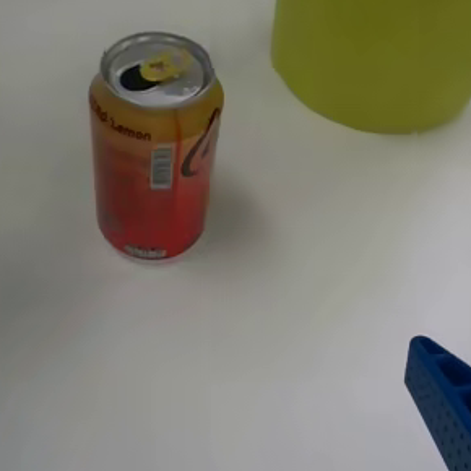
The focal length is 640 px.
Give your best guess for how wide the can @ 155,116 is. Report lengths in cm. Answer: 6.1 centimeters
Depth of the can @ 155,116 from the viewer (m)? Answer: 0.291 meters
